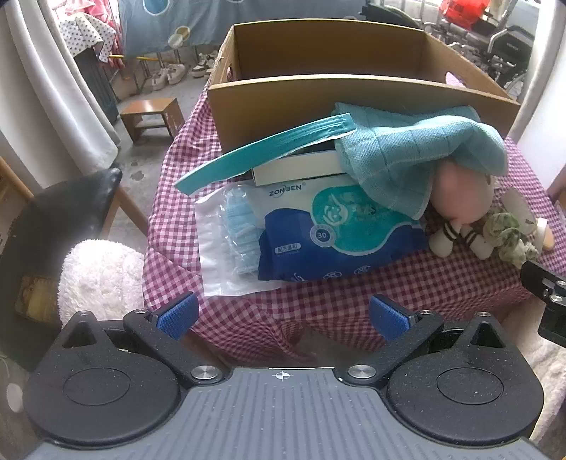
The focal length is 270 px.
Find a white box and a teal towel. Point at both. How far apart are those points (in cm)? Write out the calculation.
White box: at (297, 170), depth ~ 20.3 cm
Teal towel: at (417, 149), depth ~ 16.5 cm
Gap in the image plane ~ 8.5 cm
Depth gap = 20.3 - 16.5 = 3.8 cm
Distance = sqrt(gap in the image plane**2 + depth gap**2) = sqrt(8.5**2 + 3.8**2) = 9.3 cm
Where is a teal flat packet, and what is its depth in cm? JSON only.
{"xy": [262, 149], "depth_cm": 13.9}
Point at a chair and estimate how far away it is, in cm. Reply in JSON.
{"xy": [64, 219], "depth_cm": 35.2}
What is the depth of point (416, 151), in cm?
16.6
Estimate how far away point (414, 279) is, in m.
0.216
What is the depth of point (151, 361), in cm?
6.0
